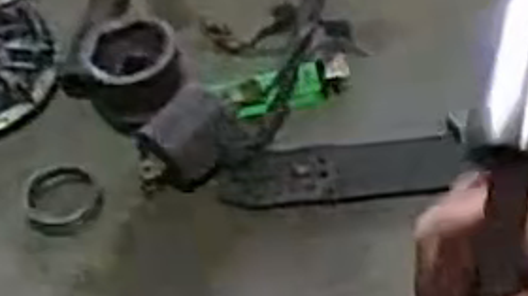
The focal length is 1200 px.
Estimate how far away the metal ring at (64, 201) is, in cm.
65.1
